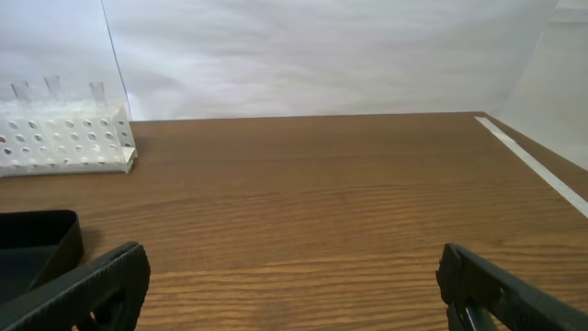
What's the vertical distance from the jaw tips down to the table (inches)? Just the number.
6.9
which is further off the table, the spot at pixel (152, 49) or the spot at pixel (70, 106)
spot at pixel (152, 49)
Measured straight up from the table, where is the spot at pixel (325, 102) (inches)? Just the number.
1.2
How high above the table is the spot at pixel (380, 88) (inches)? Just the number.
2.3
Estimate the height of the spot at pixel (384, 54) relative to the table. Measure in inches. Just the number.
5.1
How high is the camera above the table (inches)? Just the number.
9.9
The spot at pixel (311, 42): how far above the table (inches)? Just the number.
5.9
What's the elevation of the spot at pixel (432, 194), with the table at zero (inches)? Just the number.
0.0
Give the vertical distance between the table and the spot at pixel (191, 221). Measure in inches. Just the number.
0.0
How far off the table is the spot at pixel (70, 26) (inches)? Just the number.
6.7
